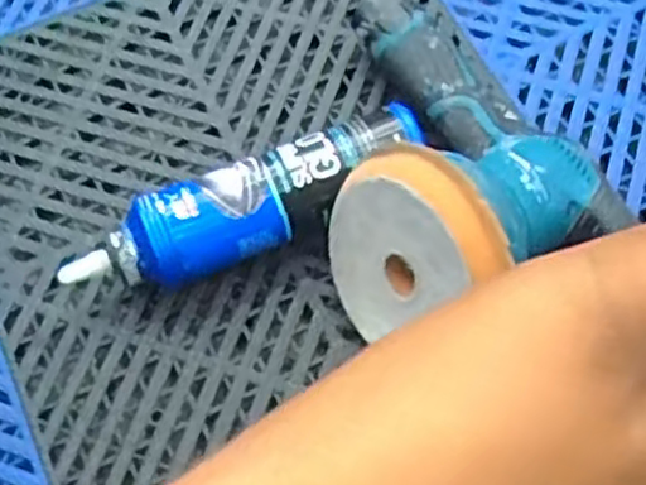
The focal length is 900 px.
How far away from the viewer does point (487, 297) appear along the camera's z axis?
10.66 inches

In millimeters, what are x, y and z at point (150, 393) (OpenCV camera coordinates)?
(-111, 97, 583)

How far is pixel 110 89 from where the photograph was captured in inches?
27.27

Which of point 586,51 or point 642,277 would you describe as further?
point 586,51

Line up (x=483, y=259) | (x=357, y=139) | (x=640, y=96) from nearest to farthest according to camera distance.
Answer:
(x=483, y=259)
(x=357, y=139)
(x=640, y=96)

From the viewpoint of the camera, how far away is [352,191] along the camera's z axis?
540mm

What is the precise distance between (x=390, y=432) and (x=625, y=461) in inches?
2.71

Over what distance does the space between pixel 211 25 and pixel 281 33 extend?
57mm

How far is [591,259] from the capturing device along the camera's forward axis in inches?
10.51

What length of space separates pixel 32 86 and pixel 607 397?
1.835 feet

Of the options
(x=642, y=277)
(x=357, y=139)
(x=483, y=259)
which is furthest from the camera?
(x=357, y=139)

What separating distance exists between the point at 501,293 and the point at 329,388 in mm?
59

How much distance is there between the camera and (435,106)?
0.623 meters

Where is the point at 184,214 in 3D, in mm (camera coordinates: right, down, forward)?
(-87, -18, 569)

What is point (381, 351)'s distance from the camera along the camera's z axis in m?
0.277

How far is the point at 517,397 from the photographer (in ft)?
0.836

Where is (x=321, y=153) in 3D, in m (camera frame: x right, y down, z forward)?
(-0.001, -0.058, 0.590)

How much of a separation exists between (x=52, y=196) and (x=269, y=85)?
0.182 metres

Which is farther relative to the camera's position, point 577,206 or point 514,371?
point 577,206

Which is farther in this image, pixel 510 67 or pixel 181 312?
pixel 510 67

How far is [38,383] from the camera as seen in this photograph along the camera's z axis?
590 mm

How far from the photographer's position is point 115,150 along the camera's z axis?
0.668 metres

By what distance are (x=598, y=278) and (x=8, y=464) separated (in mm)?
429
